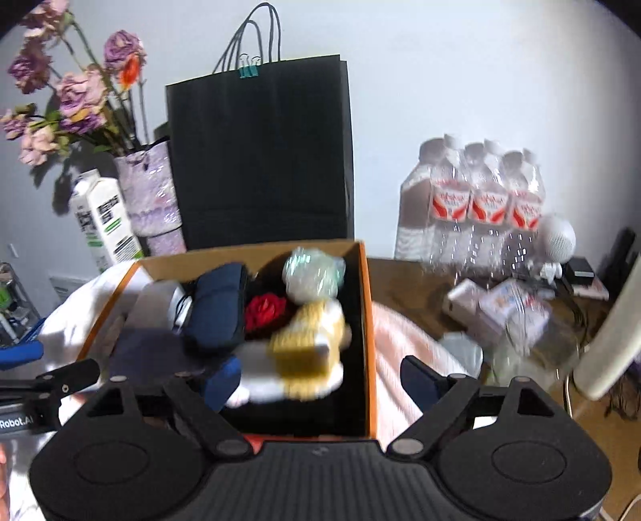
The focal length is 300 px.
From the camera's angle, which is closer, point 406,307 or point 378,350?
point 378,350

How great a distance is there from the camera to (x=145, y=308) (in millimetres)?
327

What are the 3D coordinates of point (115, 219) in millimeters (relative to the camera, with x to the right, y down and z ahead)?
(-356, -119, 414)

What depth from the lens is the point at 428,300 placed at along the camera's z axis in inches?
16.61

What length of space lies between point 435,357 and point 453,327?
0.13 meters

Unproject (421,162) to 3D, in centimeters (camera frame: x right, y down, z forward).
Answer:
(14.8, -18.9, 39.9)

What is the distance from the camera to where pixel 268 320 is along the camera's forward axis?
0.30m

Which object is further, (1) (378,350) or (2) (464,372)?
(1) (378,350)

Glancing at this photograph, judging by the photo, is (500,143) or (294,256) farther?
(500,143)

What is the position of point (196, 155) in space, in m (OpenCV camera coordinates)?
(-0.172, -0.182, 0.352)

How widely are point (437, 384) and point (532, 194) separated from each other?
40.9cm

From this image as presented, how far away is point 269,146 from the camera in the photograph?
1.090 feet

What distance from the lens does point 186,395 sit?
0.07 metres

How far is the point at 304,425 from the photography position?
0.22 meters

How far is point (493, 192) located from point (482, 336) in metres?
0.21

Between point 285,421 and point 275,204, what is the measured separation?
0.27 meters

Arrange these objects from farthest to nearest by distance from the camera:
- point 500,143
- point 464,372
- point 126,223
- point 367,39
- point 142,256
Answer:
1. point 142,256
2. point 126,223
3. point 500,143
4. point 367,39
5. point 464,372

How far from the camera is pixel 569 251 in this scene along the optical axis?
35.1 centimetres

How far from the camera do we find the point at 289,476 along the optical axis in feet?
0.15

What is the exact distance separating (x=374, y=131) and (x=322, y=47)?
0.15m

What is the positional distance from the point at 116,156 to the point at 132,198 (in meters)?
0.08

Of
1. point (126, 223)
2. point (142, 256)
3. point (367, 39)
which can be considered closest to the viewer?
point (367, 39)

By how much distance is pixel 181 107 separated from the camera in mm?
312
